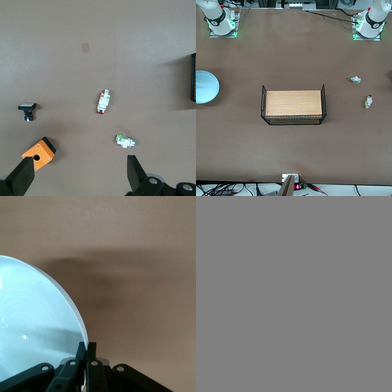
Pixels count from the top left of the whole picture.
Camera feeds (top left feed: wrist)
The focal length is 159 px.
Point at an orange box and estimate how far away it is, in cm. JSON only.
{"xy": [39, 153], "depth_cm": 52.0}
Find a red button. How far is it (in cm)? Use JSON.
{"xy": [102, 102], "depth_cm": 52.1}
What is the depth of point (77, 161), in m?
0.592
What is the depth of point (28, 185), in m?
0.137
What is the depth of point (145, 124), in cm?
55.9
